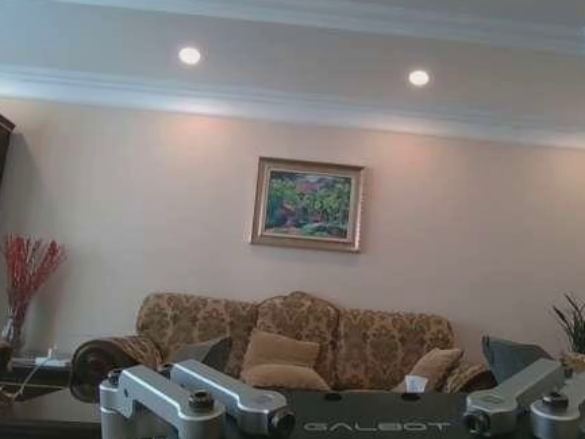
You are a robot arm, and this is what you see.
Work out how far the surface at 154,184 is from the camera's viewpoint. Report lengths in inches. 152 in
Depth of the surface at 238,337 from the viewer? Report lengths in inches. 124 in
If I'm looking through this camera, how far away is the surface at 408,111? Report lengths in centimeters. 395 cm
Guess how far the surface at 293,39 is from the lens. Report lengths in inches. 126 in
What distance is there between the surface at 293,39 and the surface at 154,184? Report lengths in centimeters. 145 cm
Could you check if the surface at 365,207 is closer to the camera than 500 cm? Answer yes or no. yes
